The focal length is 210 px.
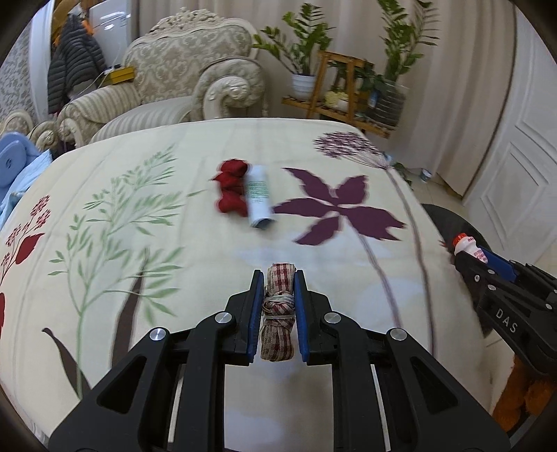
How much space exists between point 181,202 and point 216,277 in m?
0.10

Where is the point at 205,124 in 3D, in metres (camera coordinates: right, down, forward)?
(-0.138, -0.187, 0.354)

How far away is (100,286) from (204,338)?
0.15 metres

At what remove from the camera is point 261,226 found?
0.19 m

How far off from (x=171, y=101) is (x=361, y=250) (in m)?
1.32

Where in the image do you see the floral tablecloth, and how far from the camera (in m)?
(146,216), 0.191 m

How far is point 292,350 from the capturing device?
0.10 meters

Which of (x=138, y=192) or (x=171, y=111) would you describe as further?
(x=171, y=111)

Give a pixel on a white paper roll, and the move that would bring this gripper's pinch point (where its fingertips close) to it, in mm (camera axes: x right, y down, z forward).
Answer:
(258, 196), offset (-19, -60, 68)

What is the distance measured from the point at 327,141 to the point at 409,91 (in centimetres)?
137.7

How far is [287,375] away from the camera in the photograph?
10.7cm

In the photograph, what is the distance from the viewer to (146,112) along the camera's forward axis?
83.7cm

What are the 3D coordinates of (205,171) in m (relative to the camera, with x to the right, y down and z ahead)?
(-0.089, -0.064, 0.245)

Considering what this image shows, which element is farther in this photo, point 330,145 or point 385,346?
point 330,145

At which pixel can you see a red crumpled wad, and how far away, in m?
(232, 190), 0.197 m

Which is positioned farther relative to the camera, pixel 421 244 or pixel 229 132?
pixel 229 132

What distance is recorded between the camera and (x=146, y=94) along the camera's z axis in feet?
3.79

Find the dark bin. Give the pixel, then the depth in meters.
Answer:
(453, 223), 0.328 meters

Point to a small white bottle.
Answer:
(468, 248)

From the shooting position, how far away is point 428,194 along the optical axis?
1.34m

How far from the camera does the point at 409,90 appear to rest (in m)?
1.07

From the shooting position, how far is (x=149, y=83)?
111.1 centimetres
